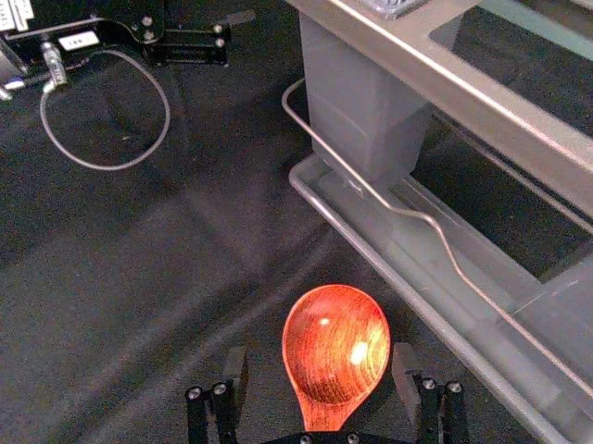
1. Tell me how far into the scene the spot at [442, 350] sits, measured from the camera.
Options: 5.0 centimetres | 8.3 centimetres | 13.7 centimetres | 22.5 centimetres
22.5 centimetres
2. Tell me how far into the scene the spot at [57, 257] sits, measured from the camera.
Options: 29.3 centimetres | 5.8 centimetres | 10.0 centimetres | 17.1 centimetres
29.3 centimetres
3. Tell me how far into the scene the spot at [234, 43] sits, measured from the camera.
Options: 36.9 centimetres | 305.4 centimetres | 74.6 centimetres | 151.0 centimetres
36.9 centimetres
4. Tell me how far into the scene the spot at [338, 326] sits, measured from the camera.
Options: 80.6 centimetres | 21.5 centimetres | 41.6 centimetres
21.5 centimetres
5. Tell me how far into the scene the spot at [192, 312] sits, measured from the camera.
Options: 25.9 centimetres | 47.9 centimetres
25.9 centimetres
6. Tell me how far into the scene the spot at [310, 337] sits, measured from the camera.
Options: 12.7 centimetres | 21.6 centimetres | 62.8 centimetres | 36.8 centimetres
21.6 centimetres
